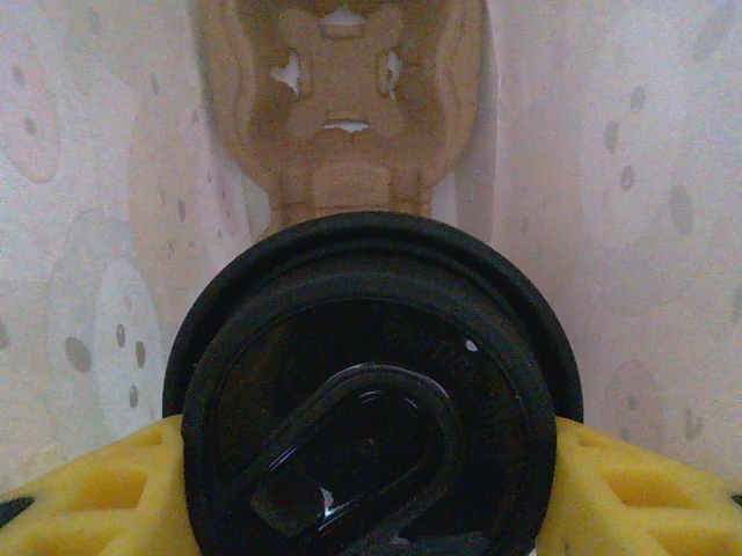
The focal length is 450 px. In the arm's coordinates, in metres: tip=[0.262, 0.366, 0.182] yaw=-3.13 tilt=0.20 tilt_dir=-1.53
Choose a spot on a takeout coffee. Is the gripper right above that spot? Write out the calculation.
Takeout coffee: pixel (371, 405)
Going straight down, the gripper lands at: (377, 444)
Error right in the picture: about -0.001 m
Error up in the picture: about 0.016 m
Picture right, in the arm's axes = (cos(yaw), sin(yaw)) = (cos(-3.13), sin(-3.13)) = (-1.000, -0.012)
Picture up, in the arm's axes = (-sin(yaw), cos(yaw)) = (0.012, -1.000)
Move = error right * picture right + error up * picture up = -0.001 * (-1.000, -0.012) + 0.016 * (0.012, -1.000) = (0.001, -0.016) m
Target = tip + move = (0.262, 0.366) + (0.001, -0.016) = (0.263, 0.350) m
Distance to move = sqrt(0.001^2 + (-0.016)^2) = 0.016 m
Lined up (within 0.02 m)? 0.016 < 0.02, so yes
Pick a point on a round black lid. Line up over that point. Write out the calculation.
Round black lid: pixel (371, 336)
Going straight down, the gripper lands at: (377, 444)
Error right in the picture: about -0.001 m
Error up in the picture: about 0.027 m
Picture right, in the arm's axes = (cos(yaw), sin(yaw)) = (cos(-3.13), sin(-3.13)) = (-1.000, -0.012)
Picture up, in the arm's axes = (-sin(yaw), cos(yaw)) = (0.012, -1.000)
Move = error right * picture right + error up * picture up = -0.001 * (-1.000, -0.012) + 0.027 * (0.012, -1.000) = (0.001, -0.027) m
Target = tip + move = (0.262, 0.366) + (0.001, -0.027) = (0.263, 0.339) m
Distance to move = sqrt(0.001^2 + (-0.027)^2) = 0.027 m
Already lined up (within 0.02 m)? 0.027 >= 0.02, so no
